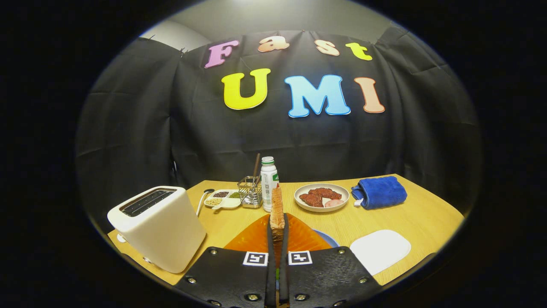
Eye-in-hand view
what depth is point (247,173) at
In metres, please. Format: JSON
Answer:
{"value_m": 0.789}
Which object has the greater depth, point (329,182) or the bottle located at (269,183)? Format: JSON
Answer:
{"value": "point (329,182)"}
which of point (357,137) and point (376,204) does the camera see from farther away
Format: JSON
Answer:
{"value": "point (357,137)"}
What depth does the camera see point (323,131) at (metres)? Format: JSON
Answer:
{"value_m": 0.718}
